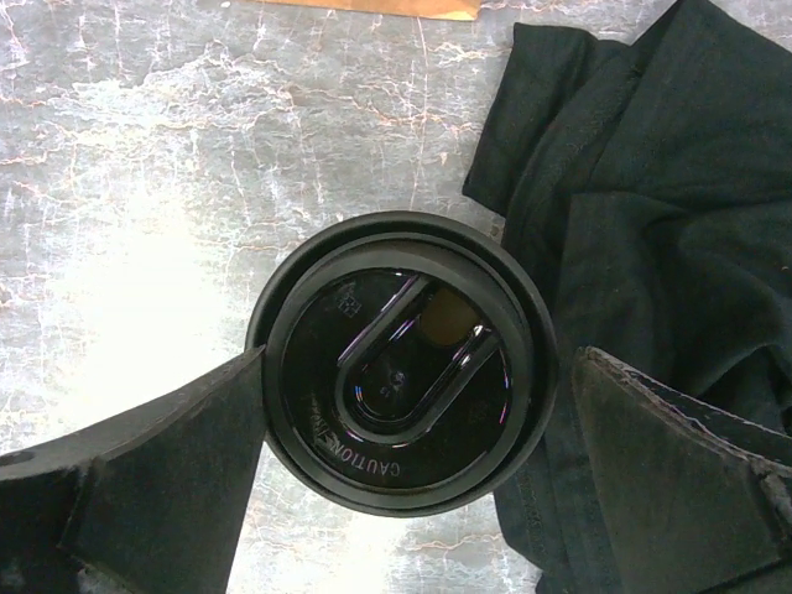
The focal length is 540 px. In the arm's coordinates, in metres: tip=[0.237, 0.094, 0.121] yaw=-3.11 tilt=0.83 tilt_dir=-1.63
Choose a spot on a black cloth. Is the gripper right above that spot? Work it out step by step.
Black cloth: pixel (719, 192)
Going straight down, the gripper lands at: (421, 358)
Offset right in the image ≈ 0.137 m
Offset up in the image ≈ 0.059 m
Image right, in the arm's axes = (cos(yaw), sin(yaw)) = (cos(-3.11), sin(-3.11)) = (-1.000, -0.032)
Image up, in the arm's axes = (-sin(yaw), cos(yaw)) = (0.032, -1.000)
Move = offset right × image right + offset up × image up = 0.137 × (-1.000, -0.032) + 0.059 × (0.032, -1.000) = (-0.135, -0.063) m
New position = tip + move = (0.237, 0.094) + (-0.135, -0.063) = (0.102, 0.031) m
Distance to move = √((-0.135)² + (-0.063)²) = 0.149 m
Lined up (within 0.02 m)? 0.149 ≥ 0.02, so no
